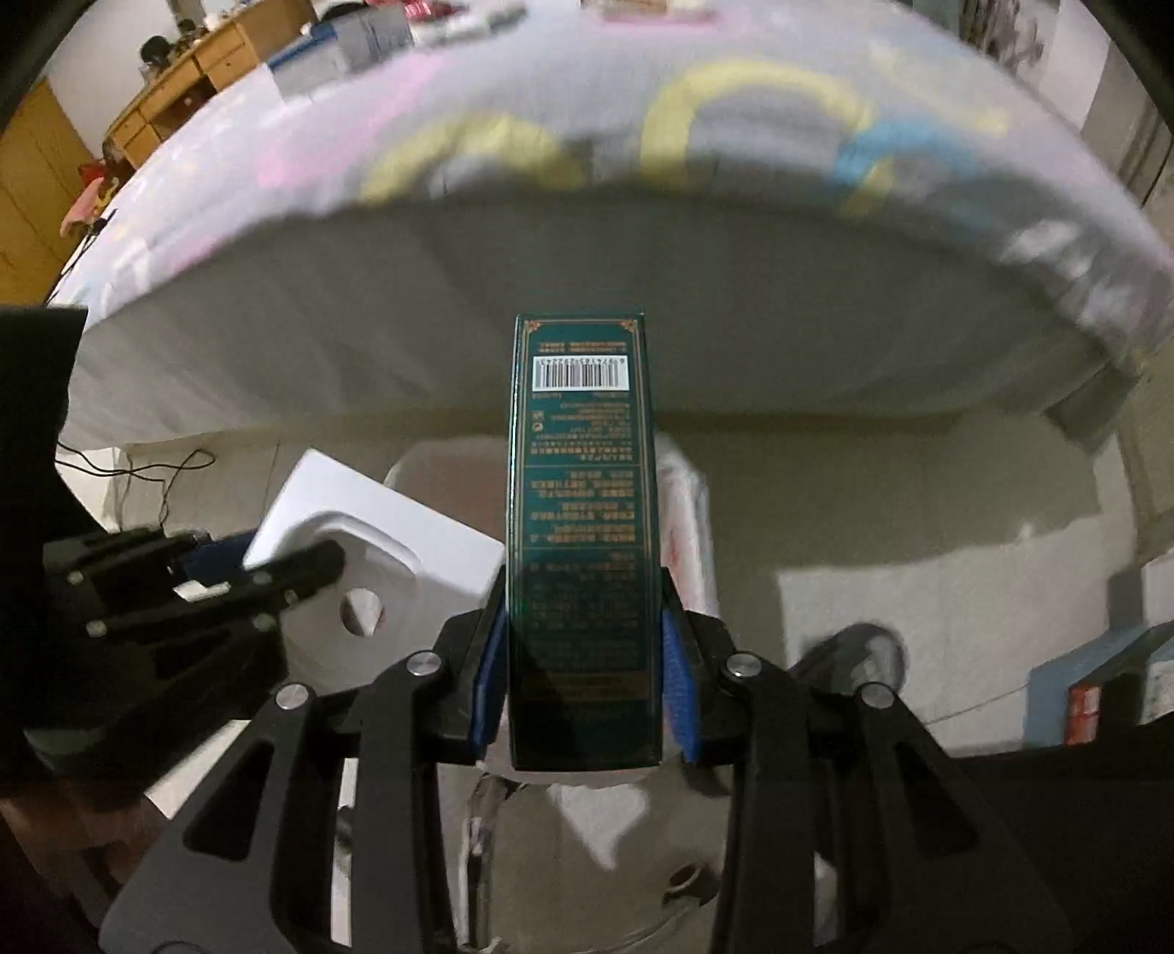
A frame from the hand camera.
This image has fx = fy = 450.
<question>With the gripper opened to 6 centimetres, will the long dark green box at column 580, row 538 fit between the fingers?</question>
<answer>yep</answer>
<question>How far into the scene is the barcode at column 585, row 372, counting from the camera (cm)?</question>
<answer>about 12 centimetres</answer>
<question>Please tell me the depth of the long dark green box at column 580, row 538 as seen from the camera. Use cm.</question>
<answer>about 11 centimetres</answer>
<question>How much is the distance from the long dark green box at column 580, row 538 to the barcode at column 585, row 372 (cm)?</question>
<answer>about 4 centimetres</answer>
